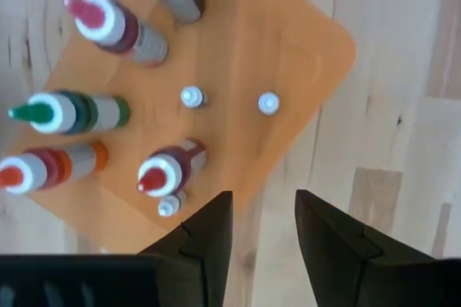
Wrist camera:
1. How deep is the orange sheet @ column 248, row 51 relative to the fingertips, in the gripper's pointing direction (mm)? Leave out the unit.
190
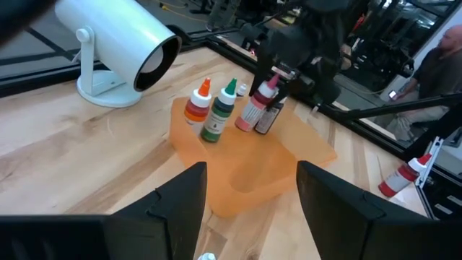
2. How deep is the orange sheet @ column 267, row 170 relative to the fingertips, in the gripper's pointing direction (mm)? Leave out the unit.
279
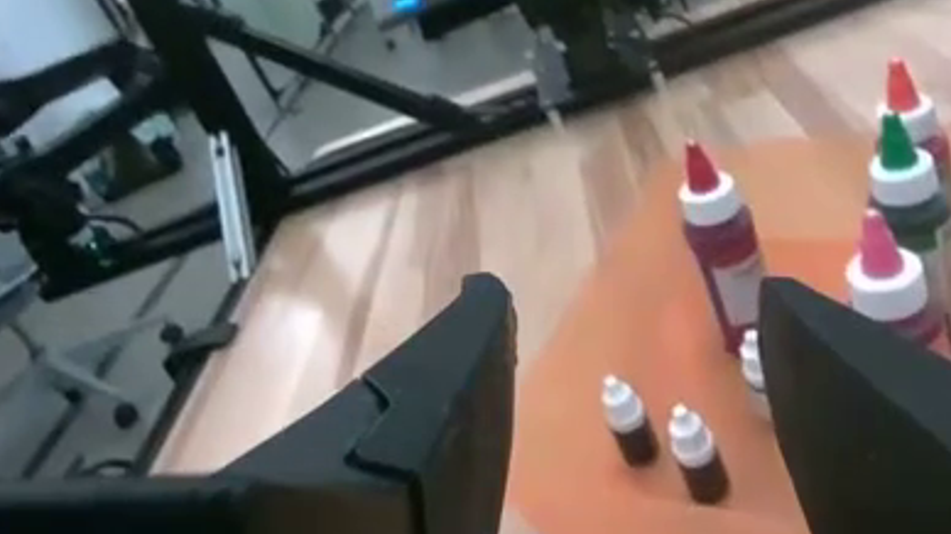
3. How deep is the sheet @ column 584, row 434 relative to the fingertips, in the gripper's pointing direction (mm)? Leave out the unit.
226
